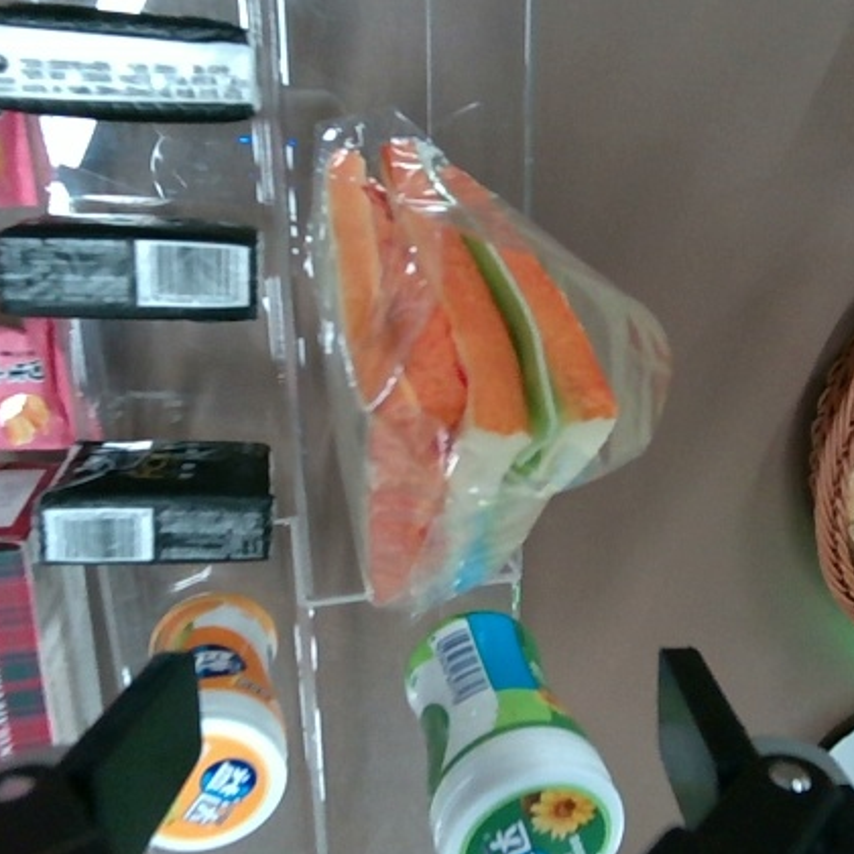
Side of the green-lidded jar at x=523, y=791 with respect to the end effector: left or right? right
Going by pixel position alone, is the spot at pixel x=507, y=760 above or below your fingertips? below
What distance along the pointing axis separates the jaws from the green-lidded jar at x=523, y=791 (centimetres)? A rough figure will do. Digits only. 5
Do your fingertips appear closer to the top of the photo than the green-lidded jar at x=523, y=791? yes
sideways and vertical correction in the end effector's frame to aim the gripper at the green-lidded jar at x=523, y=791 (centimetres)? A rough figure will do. right: 2 and down: 7
